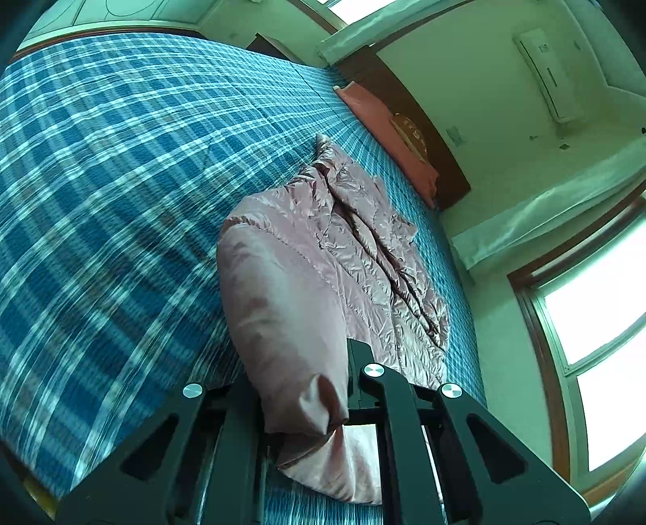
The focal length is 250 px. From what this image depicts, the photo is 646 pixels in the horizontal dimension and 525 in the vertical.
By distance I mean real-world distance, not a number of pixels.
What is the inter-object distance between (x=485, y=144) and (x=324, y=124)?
6.152 feet

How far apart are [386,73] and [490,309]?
6.041 ft

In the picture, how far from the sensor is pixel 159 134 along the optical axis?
0.194 m

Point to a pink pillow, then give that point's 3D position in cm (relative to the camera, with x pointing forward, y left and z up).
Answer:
(388,133), at (143.5, -42.8, 86.0)

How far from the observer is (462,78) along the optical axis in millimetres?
1397

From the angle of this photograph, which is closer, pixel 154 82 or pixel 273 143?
pixel 154 82

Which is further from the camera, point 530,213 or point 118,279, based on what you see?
point 530,213

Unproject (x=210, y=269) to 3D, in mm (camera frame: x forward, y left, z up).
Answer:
(193, 93, -4)

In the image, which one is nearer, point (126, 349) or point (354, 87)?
point (126, 349)

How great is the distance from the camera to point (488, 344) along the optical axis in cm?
100.1

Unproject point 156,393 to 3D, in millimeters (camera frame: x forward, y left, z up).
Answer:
(117, 105, -81)

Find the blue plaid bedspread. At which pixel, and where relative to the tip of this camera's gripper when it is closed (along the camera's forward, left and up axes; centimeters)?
(121, 170), offset (1.9, 17.1, 11.6)

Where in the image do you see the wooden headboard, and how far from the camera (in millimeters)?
(427, 132), 1713 millimeters

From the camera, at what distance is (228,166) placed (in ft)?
0.857

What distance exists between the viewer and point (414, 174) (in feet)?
5.029

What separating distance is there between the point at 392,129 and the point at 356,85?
1.648 ft

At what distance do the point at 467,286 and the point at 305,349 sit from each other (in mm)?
1537

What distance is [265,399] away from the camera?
66 mm

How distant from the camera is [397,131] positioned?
4.845 feet

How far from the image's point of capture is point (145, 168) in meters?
0.171
